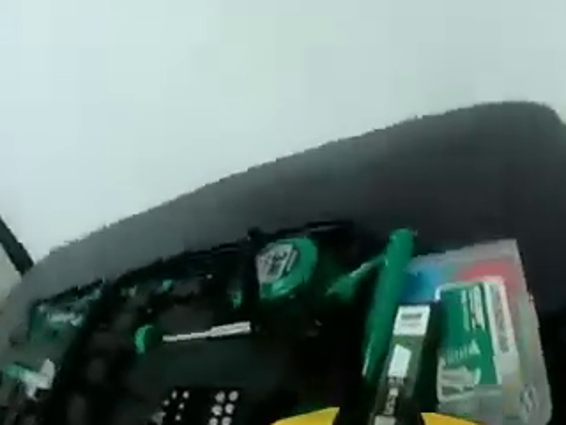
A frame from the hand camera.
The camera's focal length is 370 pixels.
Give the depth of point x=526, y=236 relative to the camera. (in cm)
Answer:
Approx. 18.8 cm.
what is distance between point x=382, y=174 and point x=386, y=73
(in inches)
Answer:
Approx. 6.4 in.
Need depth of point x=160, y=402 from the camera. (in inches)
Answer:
Approx. 8.0 in.
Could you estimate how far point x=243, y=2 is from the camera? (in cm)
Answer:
Approx. 41.2 cm.
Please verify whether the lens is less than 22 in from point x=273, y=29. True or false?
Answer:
True.
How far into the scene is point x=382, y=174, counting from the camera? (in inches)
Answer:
Approx. 12.9 in.
